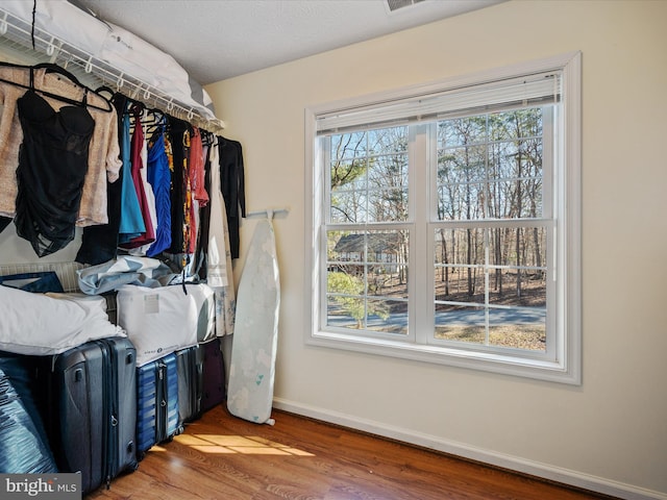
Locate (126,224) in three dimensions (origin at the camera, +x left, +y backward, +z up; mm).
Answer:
(1118, -1767, 138)

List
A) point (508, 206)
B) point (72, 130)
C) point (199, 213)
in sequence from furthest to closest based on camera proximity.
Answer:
point (199, 213) → point (508, 206) → point (72, 130)

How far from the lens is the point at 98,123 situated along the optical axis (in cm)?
171

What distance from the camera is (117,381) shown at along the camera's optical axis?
1.67 metres

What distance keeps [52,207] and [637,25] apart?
9.48 feet

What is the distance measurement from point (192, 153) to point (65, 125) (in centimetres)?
75

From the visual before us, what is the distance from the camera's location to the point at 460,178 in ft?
6.73

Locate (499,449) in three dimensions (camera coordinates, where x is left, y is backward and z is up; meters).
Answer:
(-0.93, -1.83, -1.12)

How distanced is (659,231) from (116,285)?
9.15ft

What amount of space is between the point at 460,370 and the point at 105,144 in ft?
7.62

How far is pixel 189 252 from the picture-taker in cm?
218

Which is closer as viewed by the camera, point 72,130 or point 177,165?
point 72,130

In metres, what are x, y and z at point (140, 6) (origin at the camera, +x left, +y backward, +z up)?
(1.09, -1.84, 1.37)

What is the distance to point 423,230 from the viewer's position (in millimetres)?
2109

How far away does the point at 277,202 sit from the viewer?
2.48 m

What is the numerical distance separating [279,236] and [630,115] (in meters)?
2.12

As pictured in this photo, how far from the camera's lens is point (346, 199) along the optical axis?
2395 millimetres

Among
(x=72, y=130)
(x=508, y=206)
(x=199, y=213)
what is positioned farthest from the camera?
(x=199, y=213)

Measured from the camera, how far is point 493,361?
6.02ft

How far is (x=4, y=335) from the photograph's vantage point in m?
1.36

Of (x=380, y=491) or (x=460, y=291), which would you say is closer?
(x=380, y=491)

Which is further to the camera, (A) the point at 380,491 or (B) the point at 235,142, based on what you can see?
(B) the point at 235,142

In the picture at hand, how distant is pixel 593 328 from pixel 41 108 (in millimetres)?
2844
